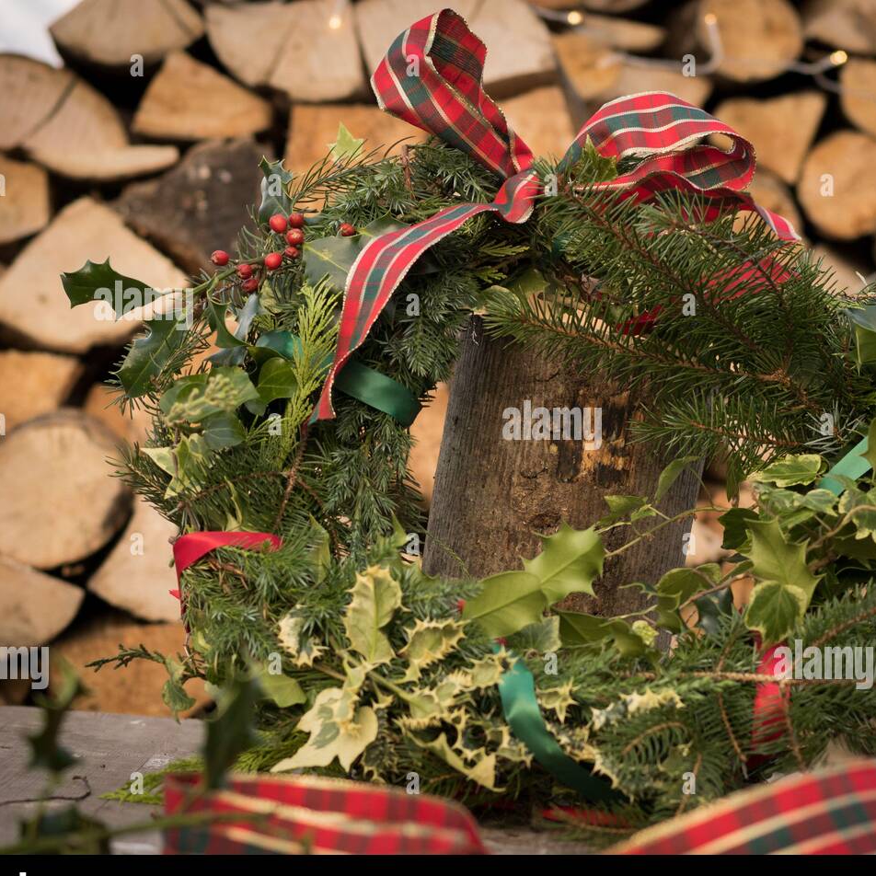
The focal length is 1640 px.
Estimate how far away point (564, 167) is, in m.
0.725
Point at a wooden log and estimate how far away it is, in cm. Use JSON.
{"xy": [543, 471], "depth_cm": 76.6}
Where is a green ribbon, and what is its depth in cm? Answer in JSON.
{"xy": [356, 381], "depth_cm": 71.4}
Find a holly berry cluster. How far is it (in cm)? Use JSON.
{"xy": [275, 256], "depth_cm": 73.6}
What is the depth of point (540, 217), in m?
0.726
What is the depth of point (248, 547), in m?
0.672
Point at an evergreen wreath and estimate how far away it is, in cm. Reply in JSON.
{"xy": [509, 638], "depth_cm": 66.9}
